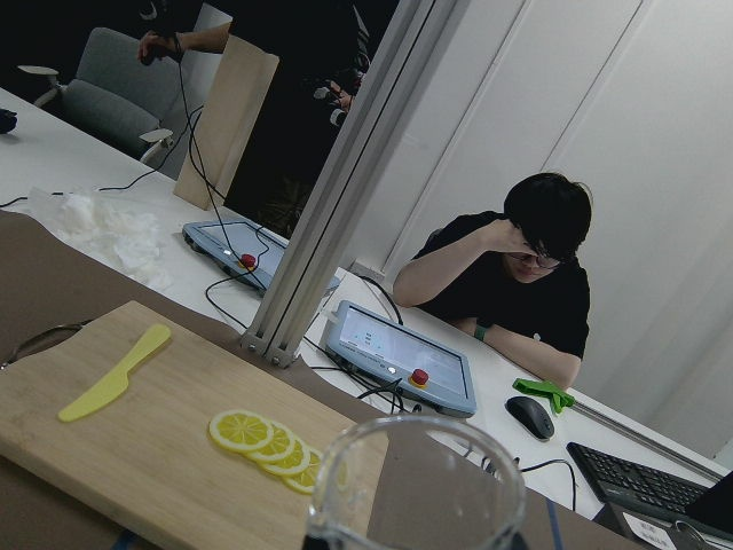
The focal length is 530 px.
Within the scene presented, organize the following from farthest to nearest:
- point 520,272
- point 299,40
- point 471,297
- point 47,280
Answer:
1. point 471,297
2. point 520,272
3. point 299,40
4. point 47,280

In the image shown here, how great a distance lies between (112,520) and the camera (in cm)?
38.6

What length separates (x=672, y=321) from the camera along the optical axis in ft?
7.924

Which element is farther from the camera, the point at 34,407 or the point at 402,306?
the point at 402,306

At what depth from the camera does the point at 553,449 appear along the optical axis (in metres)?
1.013

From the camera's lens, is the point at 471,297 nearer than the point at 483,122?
Yes

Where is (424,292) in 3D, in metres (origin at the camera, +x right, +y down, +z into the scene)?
(0.135, 0.047, 1.270)

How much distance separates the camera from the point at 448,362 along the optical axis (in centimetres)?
107.5

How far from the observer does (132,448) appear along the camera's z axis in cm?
42.8

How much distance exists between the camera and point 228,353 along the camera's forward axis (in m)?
0.601

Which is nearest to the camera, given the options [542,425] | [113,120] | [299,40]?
[542,425]

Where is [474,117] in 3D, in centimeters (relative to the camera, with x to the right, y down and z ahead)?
(47.2, -68.8, 233.8)

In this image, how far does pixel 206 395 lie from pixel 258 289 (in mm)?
524

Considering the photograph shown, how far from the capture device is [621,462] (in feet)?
3.482

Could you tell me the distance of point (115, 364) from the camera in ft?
1.649

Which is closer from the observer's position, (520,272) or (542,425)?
(542,425)

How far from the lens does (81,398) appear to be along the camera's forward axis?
1.463 ft

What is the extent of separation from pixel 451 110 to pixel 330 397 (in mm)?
1963

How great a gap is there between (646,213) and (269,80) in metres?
1.857

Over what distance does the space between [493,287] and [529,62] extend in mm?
1346

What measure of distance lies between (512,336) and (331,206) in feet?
2.875

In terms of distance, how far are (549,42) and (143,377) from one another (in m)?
2.233

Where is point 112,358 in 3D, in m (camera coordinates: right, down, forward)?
(-0.246, 0.082, 0.510)
